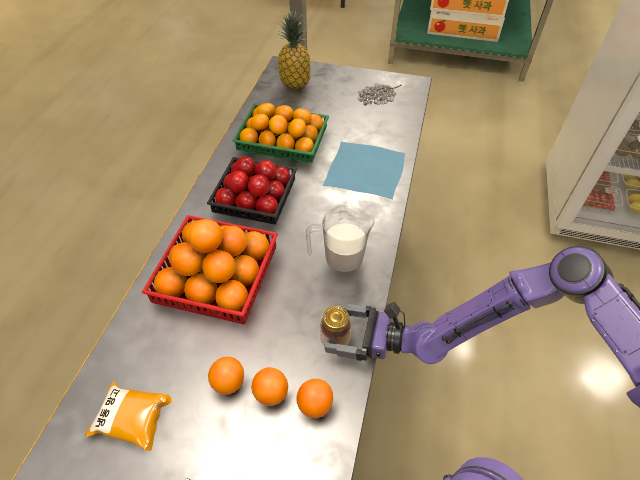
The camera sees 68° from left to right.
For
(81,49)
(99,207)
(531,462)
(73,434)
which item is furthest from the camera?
(81,49)

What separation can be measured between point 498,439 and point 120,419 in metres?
1.466

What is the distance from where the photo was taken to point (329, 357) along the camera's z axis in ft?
3.627

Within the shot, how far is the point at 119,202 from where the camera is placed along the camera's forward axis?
267.3cm

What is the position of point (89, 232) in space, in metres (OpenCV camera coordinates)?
(-1.223, -0.040, 2.533)

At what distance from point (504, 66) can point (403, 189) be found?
2642mm

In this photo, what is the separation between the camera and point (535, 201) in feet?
8.762

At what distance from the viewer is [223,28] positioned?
3.939 m

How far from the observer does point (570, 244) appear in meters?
2.474

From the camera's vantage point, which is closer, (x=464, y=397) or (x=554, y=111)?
(x=464, y=397)

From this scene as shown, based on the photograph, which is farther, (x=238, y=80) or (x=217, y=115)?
(x=238, y=80)

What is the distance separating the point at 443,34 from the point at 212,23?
1.901 meters

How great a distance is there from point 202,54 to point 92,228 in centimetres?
180.0

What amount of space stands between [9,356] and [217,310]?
1.509m

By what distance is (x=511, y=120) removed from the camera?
314.2 centimetres

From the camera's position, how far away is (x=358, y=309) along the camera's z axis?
3.641ft

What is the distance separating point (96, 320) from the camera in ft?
7.200

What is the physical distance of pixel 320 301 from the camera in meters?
1.202

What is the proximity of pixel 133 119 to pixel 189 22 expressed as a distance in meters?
1.339

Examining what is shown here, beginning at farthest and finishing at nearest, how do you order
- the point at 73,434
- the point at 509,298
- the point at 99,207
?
1. the point at 99,207
2. the point at 73,434
3. the point at 509,298

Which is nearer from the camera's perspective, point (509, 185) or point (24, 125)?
point (509, 185)

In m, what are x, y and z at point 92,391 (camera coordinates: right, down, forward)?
(-0.503, 0.335, 1.055)

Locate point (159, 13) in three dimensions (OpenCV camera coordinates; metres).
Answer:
(-1.382, -1.950, 4.109)
